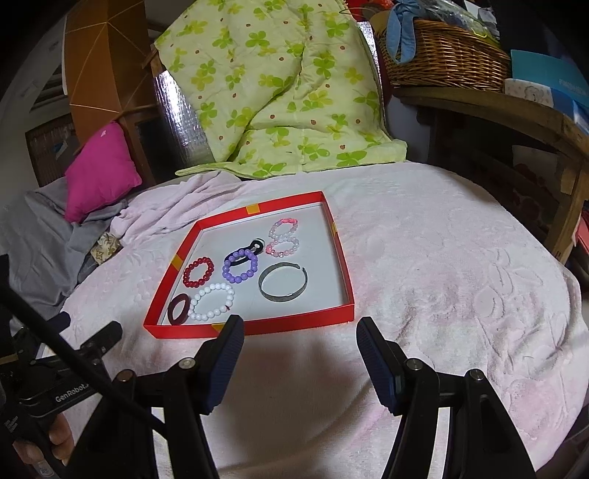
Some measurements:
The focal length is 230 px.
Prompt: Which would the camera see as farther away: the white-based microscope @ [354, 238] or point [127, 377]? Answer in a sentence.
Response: I can't see the white-based microscope here.

Prompt: how far away is point [301, 93] from the camera in this shot
Answer in centimetres. Answer in a sentence.
Response: It's 70.7cm away.

Prompt: From the camera, how far is the blanket @ [442, 277] in centimetres? Answer in a sentence.
Response: It's about 25.1cm away.

Prompt: Locate a shallow red tray with one point.
Response: [295, 323]

Prompt: What's the distance from my viewpoint to point [461, 250] in centimetres? Tell me briefly.
Response: Maybe 27.6cm.

